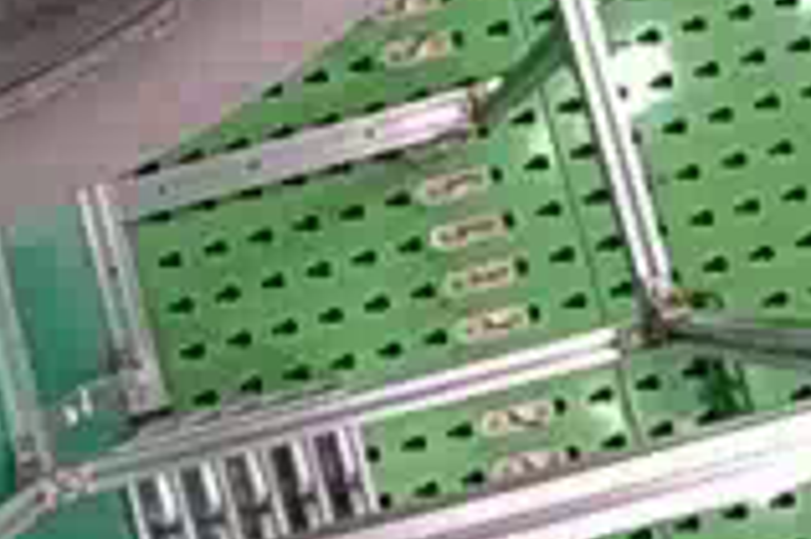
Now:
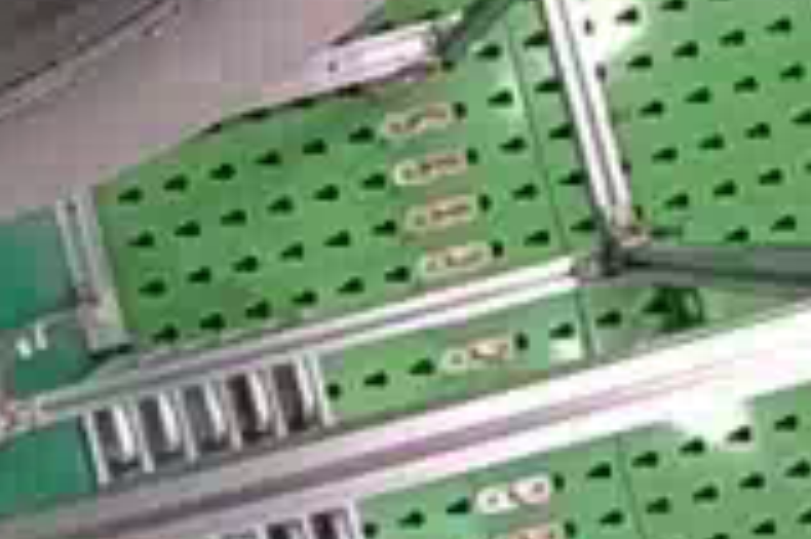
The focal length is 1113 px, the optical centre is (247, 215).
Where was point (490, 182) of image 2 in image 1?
[527, 245]
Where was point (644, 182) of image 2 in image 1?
[681, 244]
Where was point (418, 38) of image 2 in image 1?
[454, 105]
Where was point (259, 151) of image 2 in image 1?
[297, 216]
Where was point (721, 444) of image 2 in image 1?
[763, 509]
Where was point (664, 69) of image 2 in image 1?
[699, 133]
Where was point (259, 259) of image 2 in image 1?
[298, 322]
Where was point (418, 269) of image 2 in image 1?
[456, 332]
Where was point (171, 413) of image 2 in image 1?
[215, 484]
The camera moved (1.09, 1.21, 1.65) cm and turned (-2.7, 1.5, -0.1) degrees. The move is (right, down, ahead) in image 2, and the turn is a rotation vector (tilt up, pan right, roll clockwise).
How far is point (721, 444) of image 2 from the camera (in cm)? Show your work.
In image 1: (763, 509)
Lens distortion: small
Corrected for the turn = (763, 509) rotated by (2.7, -1.5, 0.1) degrees = (722, 451)
Parallax in y = 451 − 444 = 7 px, too small to triangulate
Depth ≈ 114.5 cm
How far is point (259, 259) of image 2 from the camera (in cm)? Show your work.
In image 1: (298, 322)
Lens distortion: small
Corrected for the turn = (298, 322) rotated by (2.7, -1.5, 0.1) degrees = (269, 269)
Parallax in x = 269 − 259 = 10 px
Pixels from centre = 269 − 247 = 22 px
Depth = (focal length × move right − pixels from centre × move ahead) ÷ parallax = (1113 × 1.09 − 22 × 1.65) ÷ 10 = (1213.17 − 36.3) ÷ 10 = 1176.87 ÷ 10 = 117.7 cm
